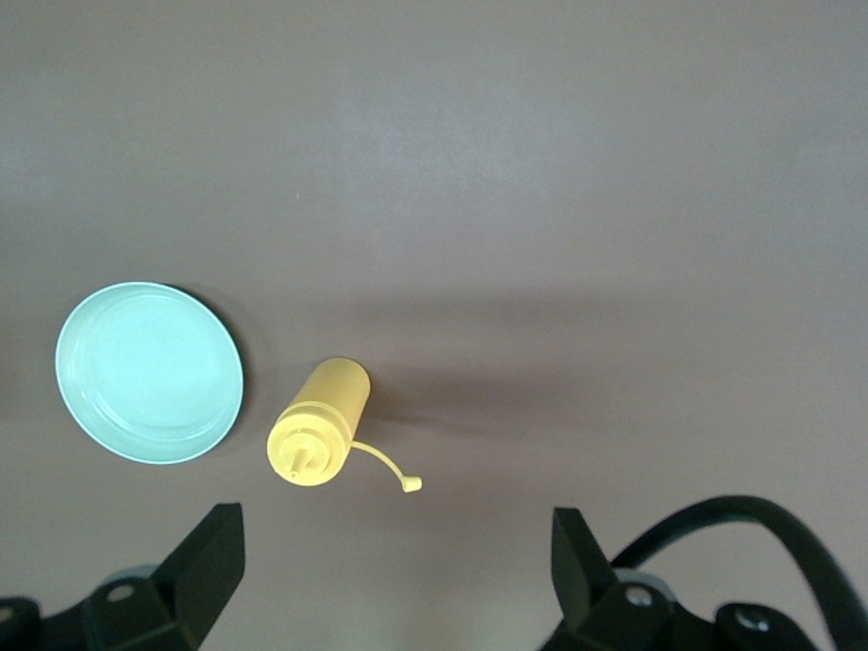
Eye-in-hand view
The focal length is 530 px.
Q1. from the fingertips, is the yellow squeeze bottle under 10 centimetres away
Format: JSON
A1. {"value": false}

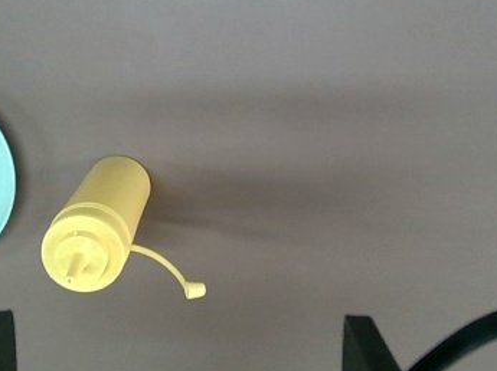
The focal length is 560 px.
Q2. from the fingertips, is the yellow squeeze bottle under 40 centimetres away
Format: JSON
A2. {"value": true}

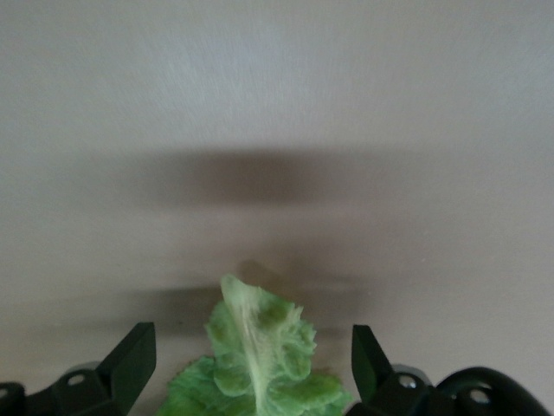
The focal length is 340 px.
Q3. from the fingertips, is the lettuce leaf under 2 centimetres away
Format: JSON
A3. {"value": false}

